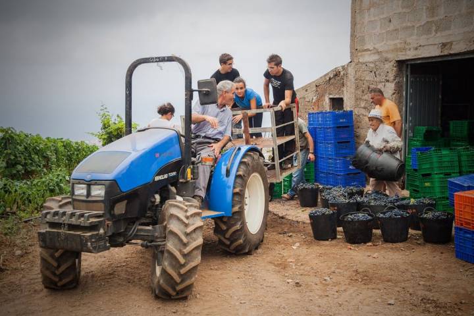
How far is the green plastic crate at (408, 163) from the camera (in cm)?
883.6
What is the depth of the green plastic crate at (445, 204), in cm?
737.9
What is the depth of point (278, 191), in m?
9.711
